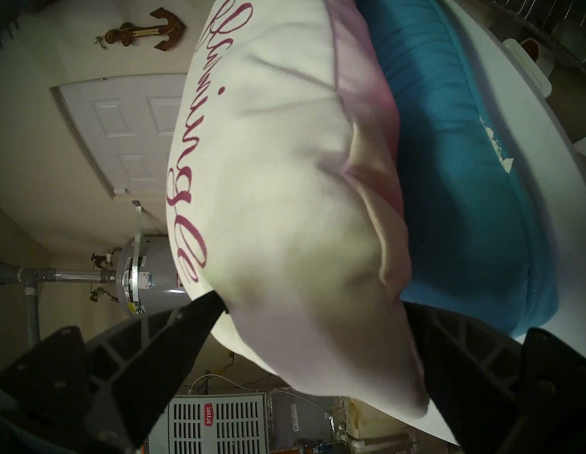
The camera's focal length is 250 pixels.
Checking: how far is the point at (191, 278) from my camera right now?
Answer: 130 mm from the camera.
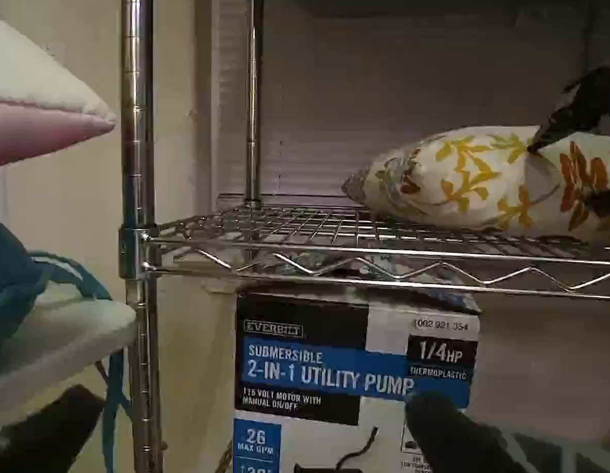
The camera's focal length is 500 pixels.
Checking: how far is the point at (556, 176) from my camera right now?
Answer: 442 mm from the camera.
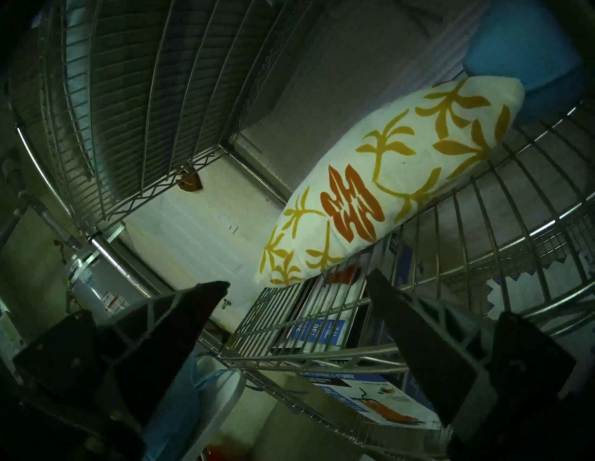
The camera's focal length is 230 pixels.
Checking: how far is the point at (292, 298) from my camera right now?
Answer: 397 mm from the camera.
